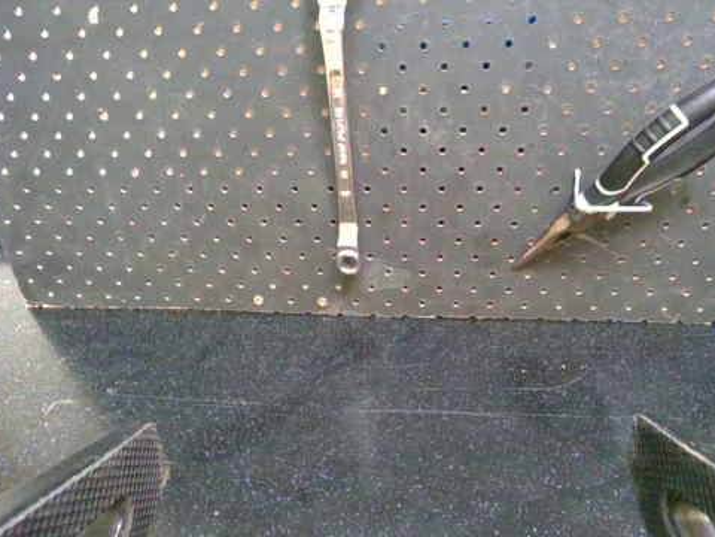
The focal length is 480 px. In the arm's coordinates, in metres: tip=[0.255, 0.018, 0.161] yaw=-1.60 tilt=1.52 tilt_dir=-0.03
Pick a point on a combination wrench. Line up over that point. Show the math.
Combination wrench: at (340, 134)
Going straight down, the gripper lands: below the picture
Gap right in the picture ≈ -0.044 m
Gap up in the picture ≈ 0.254 m
Picture right, in the arm's axes = (cos(yaw), sin(yaw)) = (cos(-1.60), sin(-1.60)) = (-0.029, -1.000)
Picture up, in the arm's axes = (-sin(yaw), cos(yaw)) = (1.000, -0.029)
Move = gap right × picture right + gap up × picture up = -0.044 × (-0.029, -1.000) + 0.254 × (1.000, -0.029) = (0.255, 0.037) m
Goal = tip + move = (0.255, 0.018) + (0.255, 0.037) = (0.510, 0.055) m
Distance to move = √(0.255² + 0.037²) = 0.258 m
Already lined up (within 0.02 m)? 0.258 ≥ 0.02, so no
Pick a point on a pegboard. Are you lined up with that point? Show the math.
Pegboard: at (142, 149)
Going straight down, the gripper lands: below the picture
Gap right in the picture ≈ -0.190 m
Gap up in the picture ≈ 0.265 m
Picture right, in the arm's axes = (cos(yaw), sin(yaw)) = (cos(-1.60), sin(-1.60)) = (-0.029, -1.000)
Picture up, in the arm's axes = (-sin(yaw), cos(yaw)) = (1.000, -0.029)
Move = gap right × picture right + gap up × picture up = -0.190 × (-0.029, -1.000) + 0.265 × (1.000, -0.029) = (0.271, 0.182) m
Goal = tip + move = (0.255, 0.018) + (0.271, 0.182) = (0.526, 0.200) m
Distance to move = √(0.271² + 0.182²) = 0.326 m
Lined up (within 0.02 m)? 0.326 ≥ 0.02, so no
